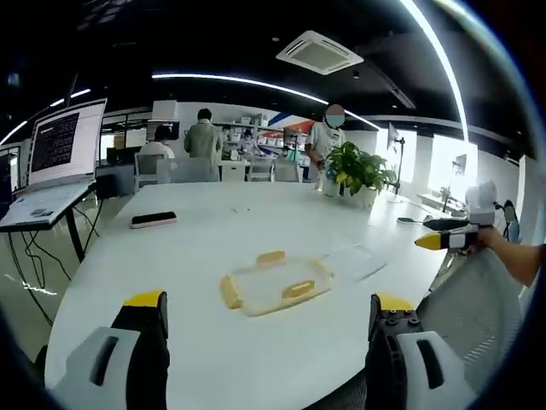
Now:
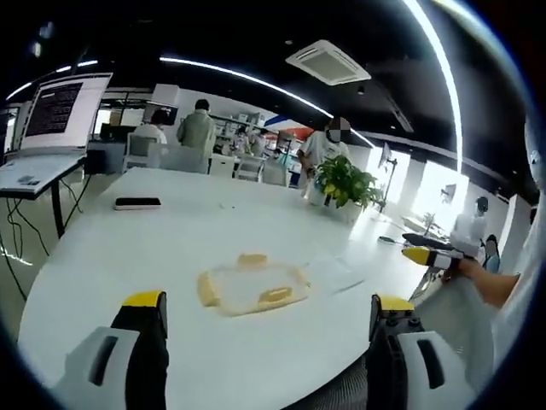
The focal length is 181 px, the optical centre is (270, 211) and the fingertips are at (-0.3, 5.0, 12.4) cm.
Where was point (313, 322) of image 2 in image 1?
[338, 313]
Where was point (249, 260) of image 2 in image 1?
[267, 258]
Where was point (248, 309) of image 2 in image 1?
[272, 307]
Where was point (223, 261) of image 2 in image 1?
[242, 263]
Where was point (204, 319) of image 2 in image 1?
[228, 320]
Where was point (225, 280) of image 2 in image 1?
[248, 281]
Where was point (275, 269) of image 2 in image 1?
[295, 264]
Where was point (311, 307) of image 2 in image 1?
[335, 298]
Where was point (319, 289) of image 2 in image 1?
[341, 278]
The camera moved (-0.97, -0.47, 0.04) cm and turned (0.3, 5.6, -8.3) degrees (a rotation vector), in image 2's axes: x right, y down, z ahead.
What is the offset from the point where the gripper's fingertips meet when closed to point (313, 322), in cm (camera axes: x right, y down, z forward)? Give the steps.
Match in image 1: (338, 313)
Lens distortion: too large to triangulate
Depth by eye ~ 23.9 cm
Right of the camera ~ 6.7 cm
Down from the camera ~ 17.3 cm
From the fingertips = (right, down, depth) - fingertips = (6.7, 17.3, 23.9) - (-0.3, 5.0, 12.4) = (7.0, 12.3, 11.5) cm
If I closed now, would that point be between the fingertips? no
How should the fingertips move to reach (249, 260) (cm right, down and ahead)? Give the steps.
Match in image 1: (267, 258)
Lens distortion: small
Without the rotation = (267, 258) rotated by (-0.3, -5.6, 8.3) degrees = (242, 257)
Disparity in x = 242 - 249 = -7 px, too small to triangulate
Depth by eye ~ 32.8 cm
Right of the camera ~ -3.9 cm
Down from the camera ~ 9.2 cm
From the fingertips = (right, down, depth) - fingertips = (-3.9, 9.2, 32.8) - (-0.3, 5.0, 12.4) = (-3.6, 4.2, 20.4) cm
If I closed now, would that point be between the fingertips? no
